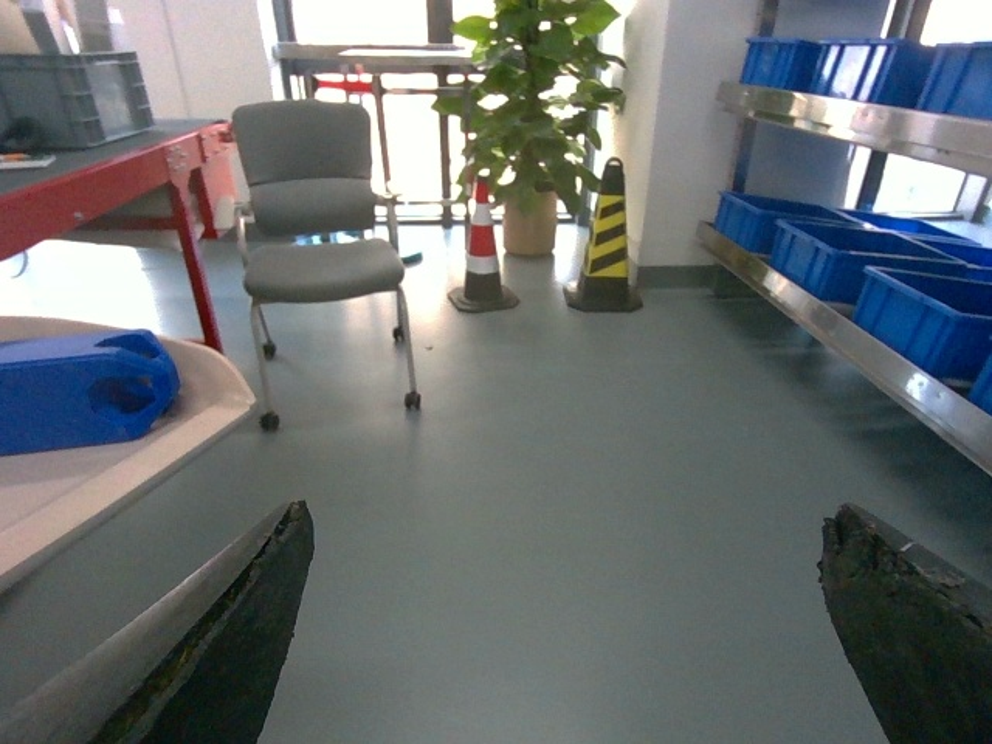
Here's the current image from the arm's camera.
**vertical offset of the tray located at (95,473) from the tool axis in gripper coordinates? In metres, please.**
The up/down move of the end effector in its own frame that lines it up with the tray located at (95,473) is 0.10 m down.

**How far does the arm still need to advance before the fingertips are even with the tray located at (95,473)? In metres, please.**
Along where the gripper points, the separation between its tips and the tray located at (95,473) is 0.14 m.

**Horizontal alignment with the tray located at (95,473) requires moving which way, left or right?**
To grasp the tray located at (95,473), the jaws have to slide left.

